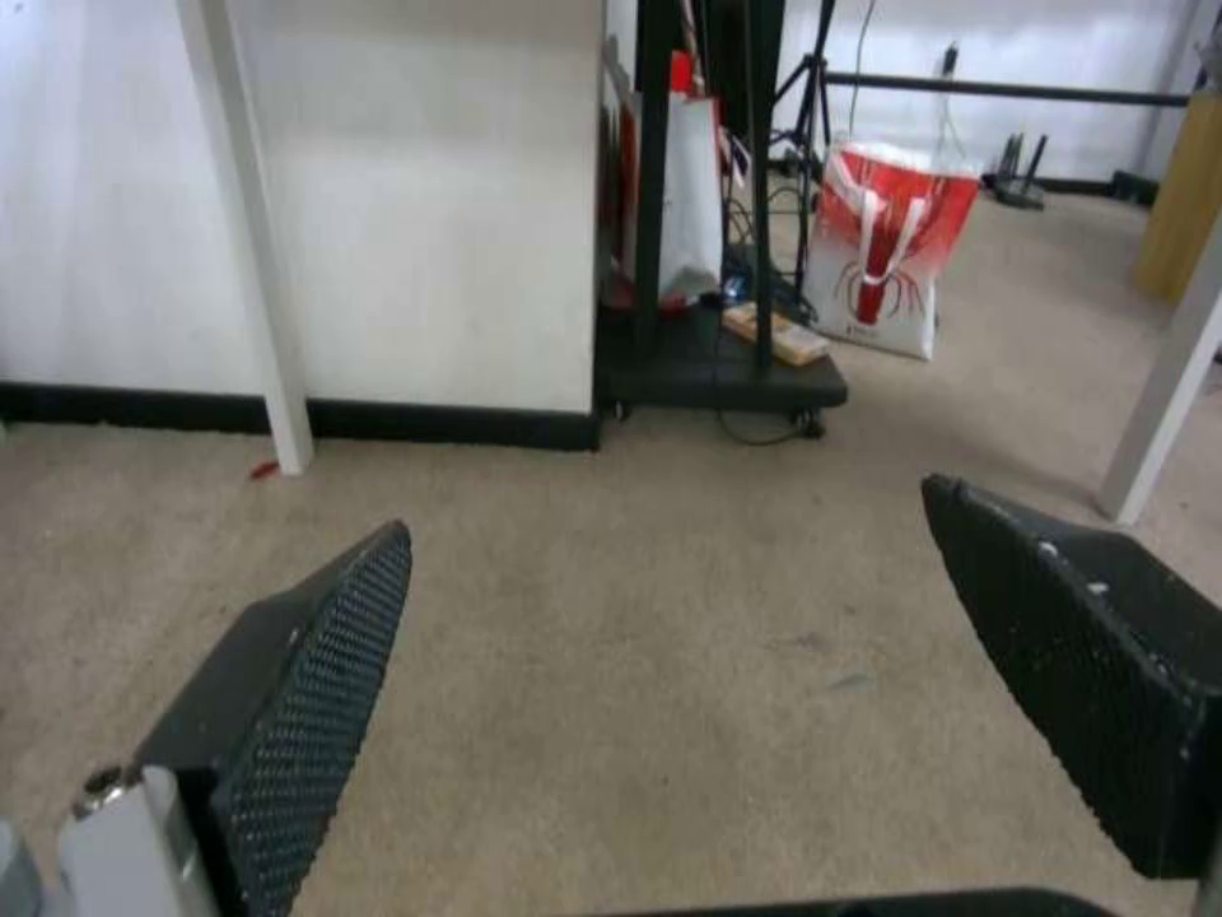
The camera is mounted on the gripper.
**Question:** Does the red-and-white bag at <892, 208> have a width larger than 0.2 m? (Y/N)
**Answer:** Y

